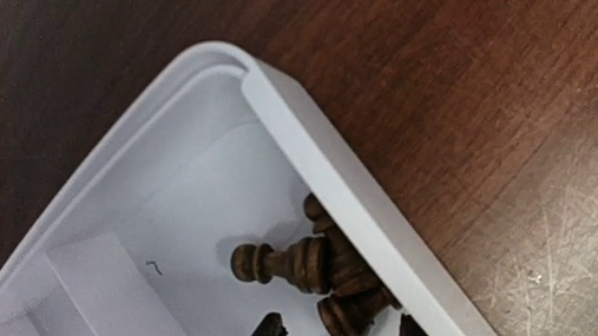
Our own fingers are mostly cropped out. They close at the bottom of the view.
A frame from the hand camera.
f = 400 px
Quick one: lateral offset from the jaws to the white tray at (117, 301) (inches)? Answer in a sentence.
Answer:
The left-right offset of the white tray at (117, 301) with respect to the end effector is 2.7 in to the left.
